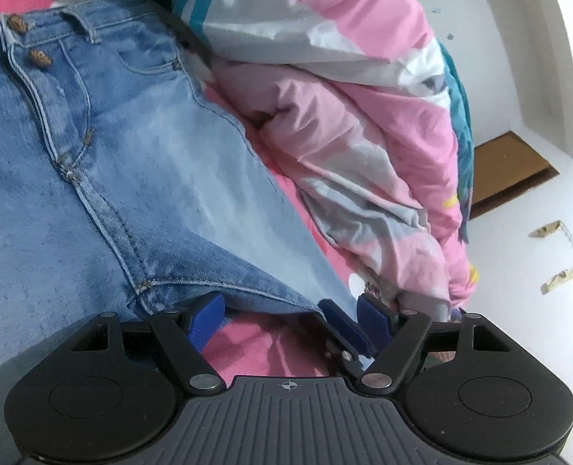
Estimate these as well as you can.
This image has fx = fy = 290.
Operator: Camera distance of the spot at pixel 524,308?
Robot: roughly 1.238 meters
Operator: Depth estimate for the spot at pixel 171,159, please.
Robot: roughly 0.173 meters
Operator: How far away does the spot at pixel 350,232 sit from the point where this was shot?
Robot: roughly 0.433 meters
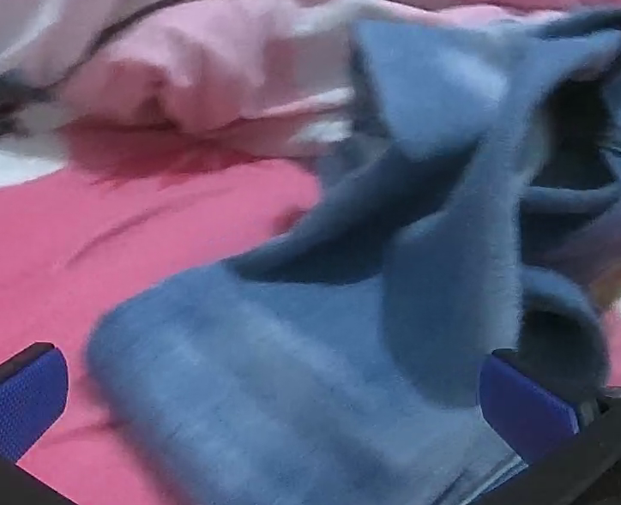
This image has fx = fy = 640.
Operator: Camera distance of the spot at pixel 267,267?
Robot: roughly 0.287 meters
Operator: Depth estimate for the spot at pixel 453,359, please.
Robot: roughly 0.206 meters
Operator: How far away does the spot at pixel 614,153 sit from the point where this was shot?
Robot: roughly 0.258 meters
